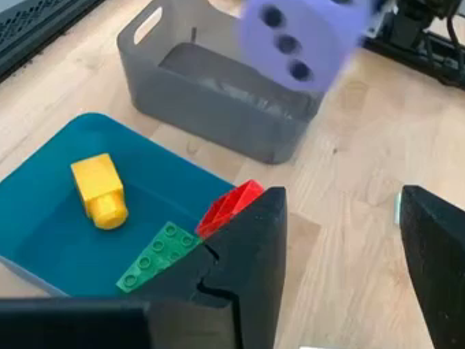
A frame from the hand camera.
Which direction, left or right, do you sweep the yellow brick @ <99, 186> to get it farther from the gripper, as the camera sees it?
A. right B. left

B.

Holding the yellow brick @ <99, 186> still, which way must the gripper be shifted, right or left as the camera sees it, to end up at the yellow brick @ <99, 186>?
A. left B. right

A.

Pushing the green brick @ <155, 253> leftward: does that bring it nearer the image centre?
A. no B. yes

A.

